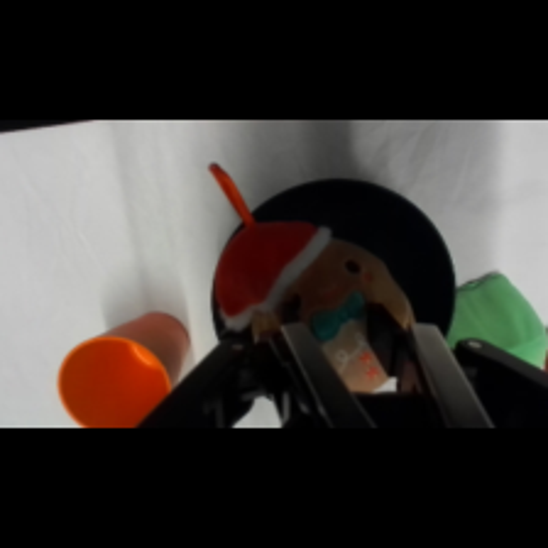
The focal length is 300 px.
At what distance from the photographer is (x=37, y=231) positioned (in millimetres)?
266

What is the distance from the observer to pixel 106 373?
0.25 metres

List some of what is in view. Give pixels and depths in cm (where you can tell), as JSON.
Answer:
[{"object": "potato", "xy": [348, 287]}, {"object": "green block", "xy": [502, 319], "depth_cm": 24.5}, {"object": "glossy black bowl", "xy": [409, 226], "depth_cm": 22.2}, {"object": "orange cup", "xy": [116, 380], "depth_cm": 25.1}]

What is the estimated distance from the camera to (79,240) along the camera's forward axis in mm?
267

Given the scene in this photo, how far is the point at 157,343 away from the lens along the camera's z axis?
0.720 ft

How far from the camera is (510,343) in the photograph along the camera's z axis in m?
0.24

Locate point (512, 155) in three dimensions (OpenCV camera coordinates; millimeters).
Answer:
(201, -104, 251)

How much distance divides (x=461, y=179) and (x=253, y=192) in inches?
7.06

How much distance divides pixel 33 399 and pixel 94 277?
0.15 metres

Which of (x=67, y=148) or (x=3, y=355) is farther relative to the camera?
(x=3, y=355)

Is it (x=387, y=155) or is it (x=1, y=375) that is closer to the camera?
(x=387, y=155)

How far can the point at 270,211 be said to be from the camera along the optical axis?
0.21m

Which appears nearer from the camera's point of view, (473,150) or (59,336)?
(473,150)

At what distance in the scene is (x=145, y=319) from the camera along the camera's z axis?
252 mm

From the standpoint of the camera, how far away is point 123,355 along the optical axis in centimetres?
26.9

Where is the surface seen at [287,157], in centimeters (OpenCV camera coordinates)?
(1.1, -10.2, 25.2)

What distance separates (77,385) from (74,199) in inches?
6.20

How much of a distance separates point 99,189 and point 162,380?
181mm
